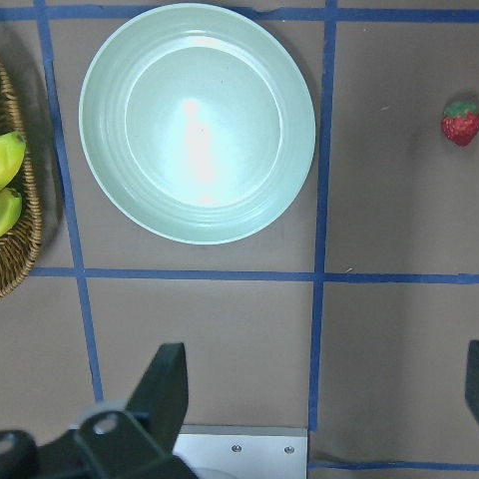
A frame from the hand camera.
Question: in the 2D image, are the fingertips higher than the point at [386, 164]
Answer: No.

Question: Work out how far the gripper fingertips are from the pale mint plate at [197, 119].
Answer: About 30.0 centimeters.

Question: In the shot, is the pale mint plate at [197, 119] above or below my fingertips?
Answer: Above.

